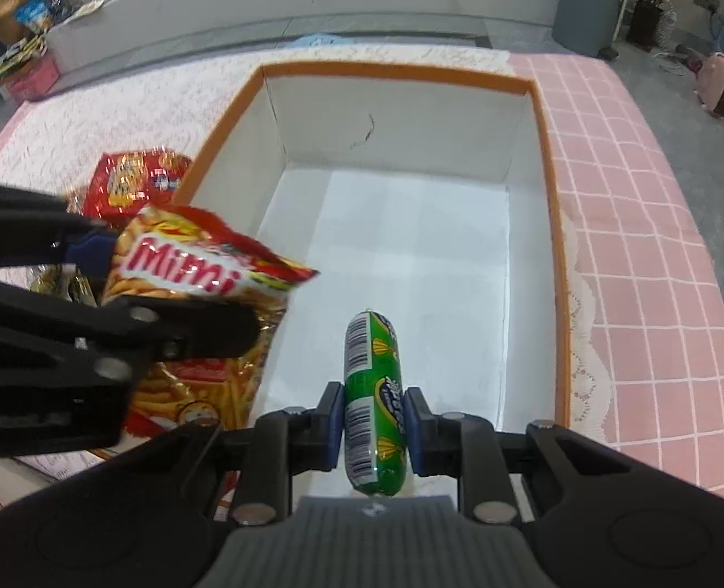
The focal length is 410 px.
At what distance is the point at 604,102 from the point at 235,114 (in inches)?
17.48

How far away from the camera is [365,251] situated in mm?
323

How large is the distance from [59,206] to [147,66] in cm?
180.1

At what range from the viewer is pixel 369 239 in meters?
0.328

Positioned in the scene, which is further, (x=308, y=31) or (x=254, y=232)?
(x=308, y=31)

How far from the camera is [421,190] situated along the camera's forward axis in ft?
1.141

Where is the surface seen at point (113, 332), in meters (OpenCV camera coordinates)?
(-0.057, 0.009, 0.081)

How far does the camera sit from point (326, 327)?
0.965ft

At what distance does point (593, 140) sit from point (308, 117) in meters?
0.306

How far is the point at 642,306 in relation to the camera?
0.920 feet

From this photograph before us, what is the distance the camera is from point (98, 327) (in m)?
0.079

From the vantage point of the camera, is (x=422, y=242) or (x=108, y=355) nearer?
(x=108, y=355)

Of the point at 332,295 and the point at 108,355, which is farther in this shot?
the point at 332,295

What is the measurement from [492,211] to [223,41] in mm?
1610

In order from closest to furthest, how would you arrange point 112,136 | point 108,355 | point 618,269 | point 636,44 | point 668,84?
1. point 108,355
2. point 618,269
3. point 112,136
4. point 668,84
5. point 636,44

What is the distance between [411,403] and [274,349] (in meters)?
0.181

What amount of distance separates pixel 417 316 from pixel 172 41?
75.78 inches

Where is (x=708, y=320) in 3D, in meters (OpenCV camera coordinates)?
(0.307, 0.023, 0.267)

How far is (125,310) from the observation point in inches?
3.52

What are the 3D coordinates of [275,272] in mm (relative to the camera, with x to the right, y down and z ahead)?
(-28, -7, 129)

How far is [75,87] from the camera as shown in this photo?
57.50 inches

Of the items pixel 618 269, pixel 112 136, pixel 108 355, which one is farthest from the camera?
pixel 112 136

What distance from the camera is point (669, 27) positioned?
1.162m
